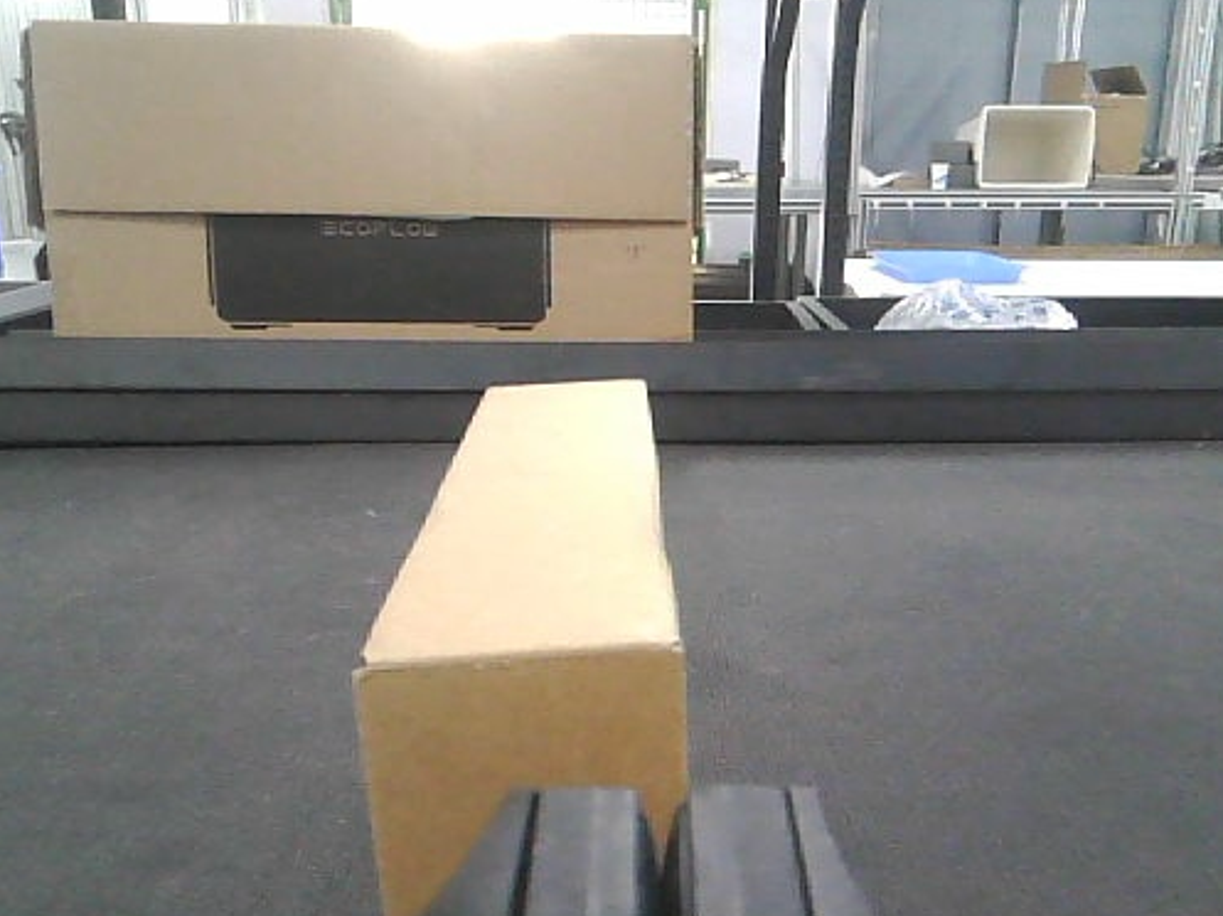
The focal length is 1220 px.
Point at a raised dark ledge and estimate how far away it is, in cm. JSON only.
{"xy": [1059, 387], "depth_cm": 93.8}
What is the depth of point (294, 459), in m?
0.878
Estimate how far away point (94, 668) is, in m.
0.542
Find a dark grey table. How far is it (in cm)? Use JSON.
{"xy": [1111, 725], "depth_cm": 50.6}
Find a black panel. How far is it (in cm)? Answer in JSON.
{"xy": [360, 230], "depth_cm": 89.9}
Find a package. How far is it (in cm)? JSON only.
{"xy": [525, 648], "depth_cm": 19.5}
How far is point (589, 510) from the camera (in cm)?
26.5
